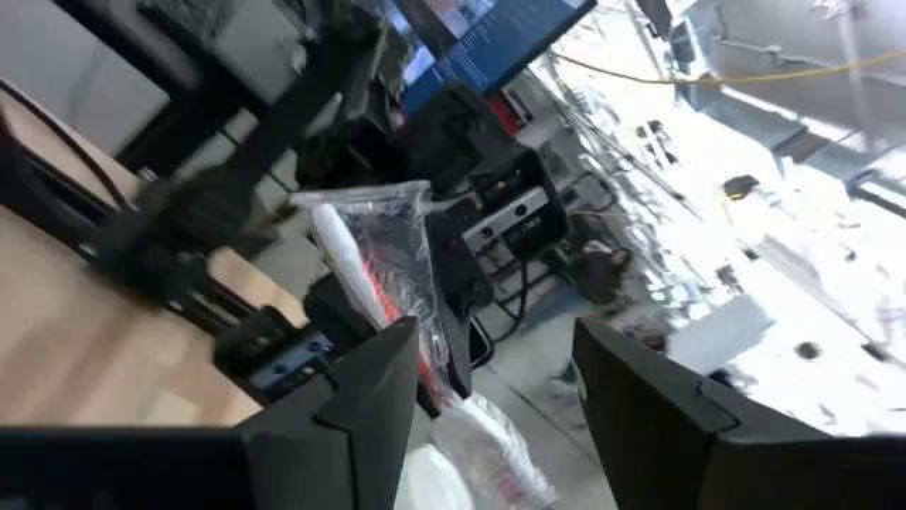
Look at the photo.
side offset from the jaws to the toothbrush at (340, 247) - 5cm to the left
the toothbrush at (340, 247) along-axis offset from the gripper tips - 4cm
